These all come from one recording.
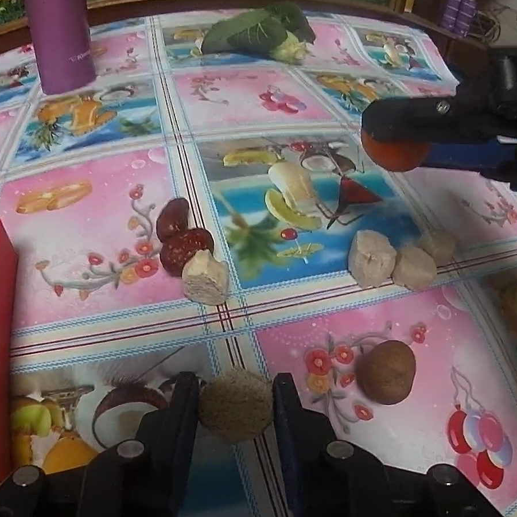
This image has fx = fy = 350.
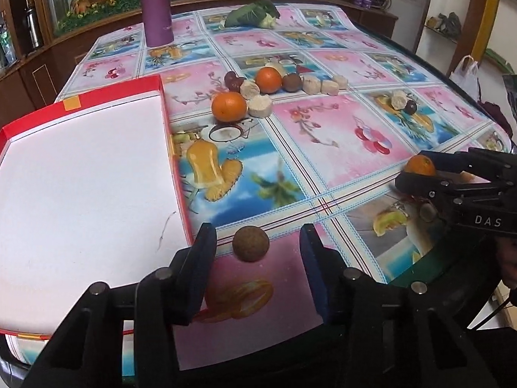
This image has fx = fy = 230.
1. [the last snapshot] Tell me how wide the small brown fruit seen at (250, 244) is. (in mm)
The small brown fruit seen at (250, 244): about 23 millimeters.
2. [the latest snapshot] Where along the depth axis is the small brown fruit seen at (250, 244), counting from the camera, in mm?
Somewhere near 137 millimeters.
